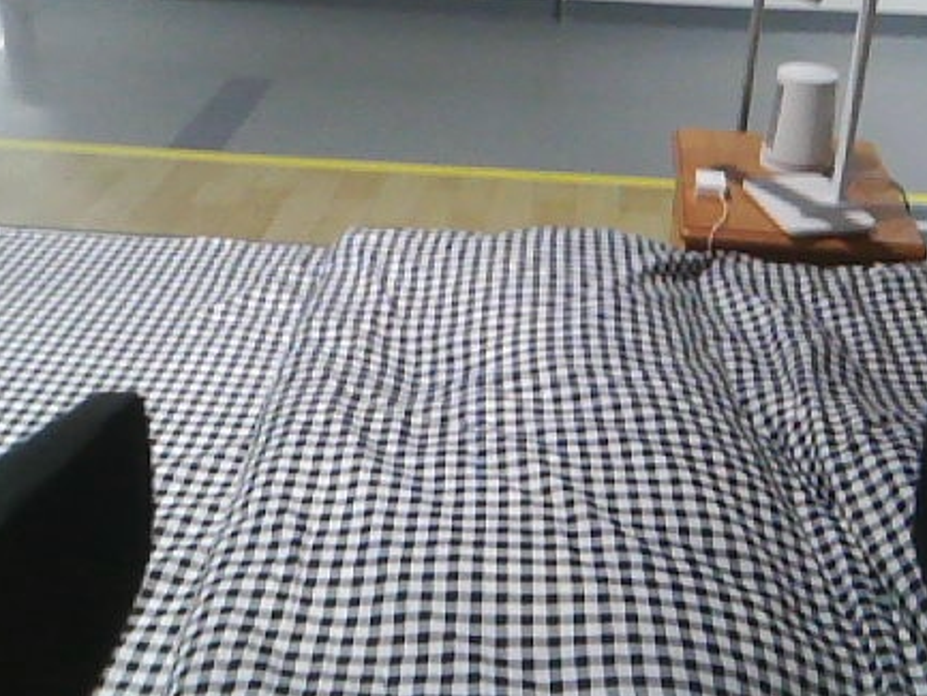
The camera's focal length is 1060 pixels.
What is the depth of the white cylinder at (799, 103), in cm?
193.2
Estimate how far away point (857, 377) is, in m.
1.281
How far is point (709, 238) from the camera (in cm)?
172.9
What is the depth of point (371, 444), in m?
1.091
